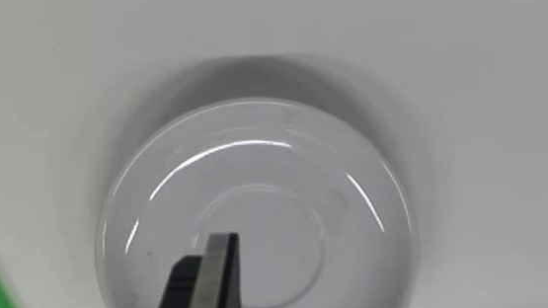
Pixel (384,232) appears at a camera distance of 12 inches.
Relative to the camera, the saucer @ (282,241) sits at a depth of 12 inches.
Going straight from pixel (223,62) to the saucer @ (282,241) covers 3 inches.
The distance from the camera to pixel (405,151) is 12 inches.
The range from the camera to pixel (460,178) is 12 inches.
